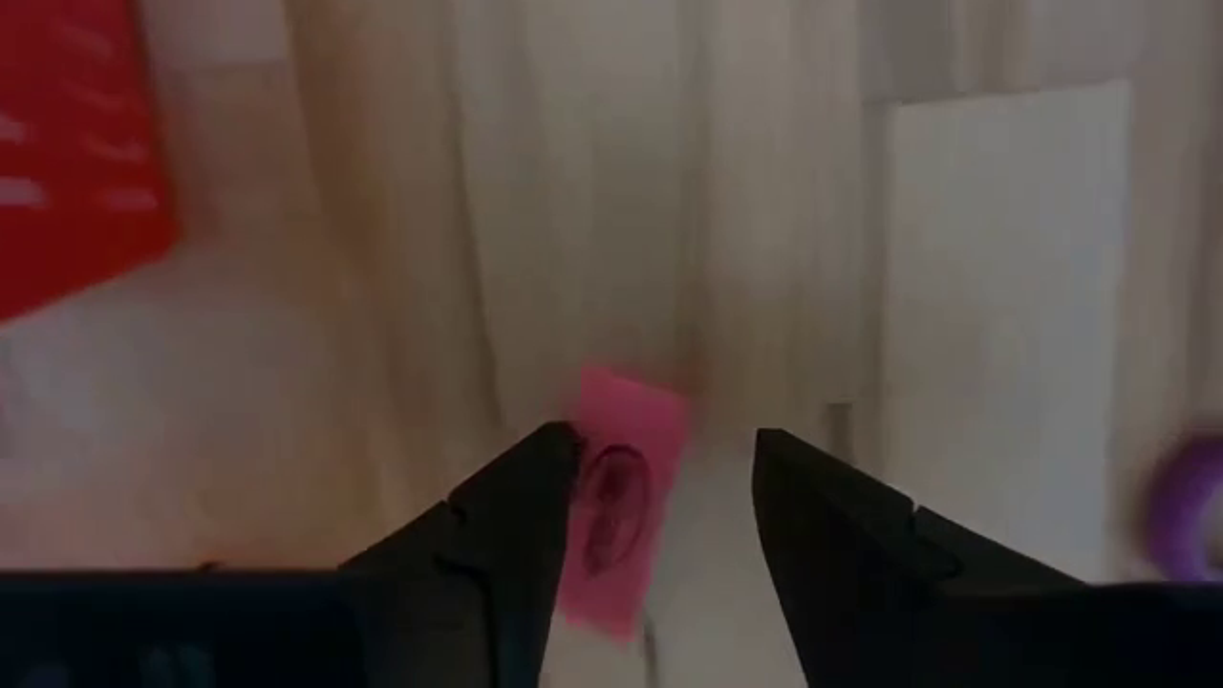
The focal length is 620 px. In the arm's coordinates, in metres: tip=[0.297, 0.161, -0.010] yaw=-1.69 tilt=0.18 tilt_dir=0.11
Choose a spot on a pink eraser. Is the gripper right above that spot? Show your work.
Pink eraser: pixel (616, 501)
Spot straight below the gripper: (672, 457)
Offset right in the picture ≈ -0.009 m
Offset up in the picture ≈ -0.006 m
Picture right, in the arm's axes = (cos(yaw), sin(yaw)) = (cos(-1.69), sin(-1.69)) = (-0.119, -0.993)
Picture up, in the arm's axes = (-sin(yaw), cos(yaw)) = (0.993, -0.119)
Move = offset right × picture right + offset up × picture up = -0.009 × (-0.119, -0.993) + (-0.006) × (0.993, -0.119) = (-0.005, 0.010) m
Target = tip + move = (0.297, 0.161) + (-0.005, 0.010) = (0.292, 0.171) m
Length of the move = √((-0.005)² + 0.010²) = 0.011 m
Lined up (within 0.02 m)? 0.011 < 0.02, so yes
